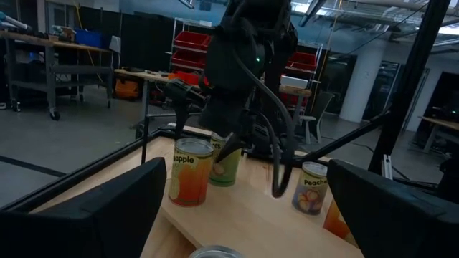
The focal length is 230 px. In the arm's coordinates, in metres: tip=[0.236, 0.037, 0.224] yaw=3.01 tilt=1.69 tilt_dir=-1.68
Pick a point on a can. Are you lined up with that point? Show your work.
Can: pixel (191, 165)
Going straight down, the gripper lands: below the image
Offset right in the image ≈ -0.055 m
Offset up in the image ≈ 0.255 m
Image right, in the arm's axes = (cos(yaw), sin(yaw)) = (cos(3.01), sin(3.01)) = (-0.991, 0.131)
Image up, in the arm's axes = (-sin(yaw), cos(yaw)) = (-0.131, -0.991)
Move = offset right * image right + offset up * image up = -0.055 * (-0.991, 0.131) + 0.255 * (-0.131, -0.991) = (0.021, -0.260) m
New position = tip + move = (0.236, 0.037) + (0.021, -0.260) = (0.257, -0.223) m
Length of the move = sqrt(0.021^2 + (-0.260)^2) = 0.261 m
Lined up (within 0.02 m)? 0.261 >= 0.02, so no
